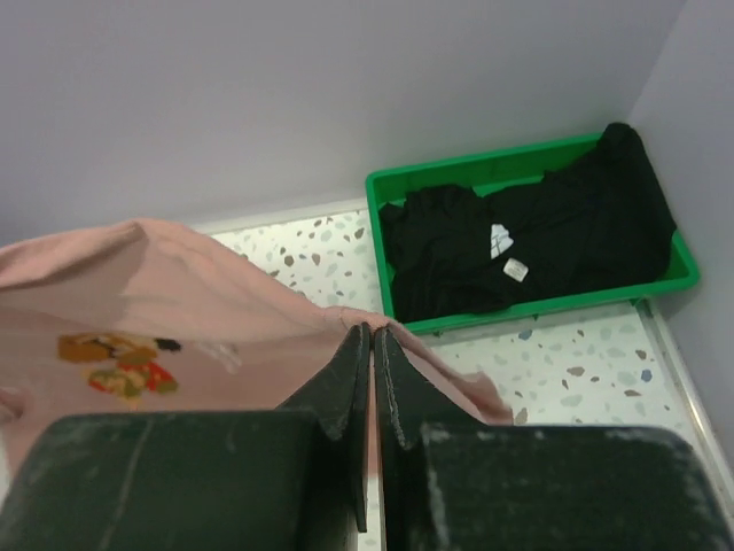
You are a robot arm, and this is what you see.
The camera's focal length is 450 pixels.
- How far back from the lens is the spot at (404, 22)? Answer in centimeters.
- Approx. 47.0cm.
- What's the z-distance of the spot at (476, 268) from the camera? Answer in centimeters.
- Approx. 59.3cm.
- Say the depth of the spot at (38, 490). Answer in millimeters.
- Approx. 31mm.
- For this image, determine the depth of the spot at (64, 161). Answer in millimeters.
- Approx. 579mm.
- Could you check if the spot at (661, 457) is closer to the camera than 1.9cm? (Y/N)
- N.
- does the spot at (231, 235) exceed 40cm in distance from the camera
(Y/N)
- Y.
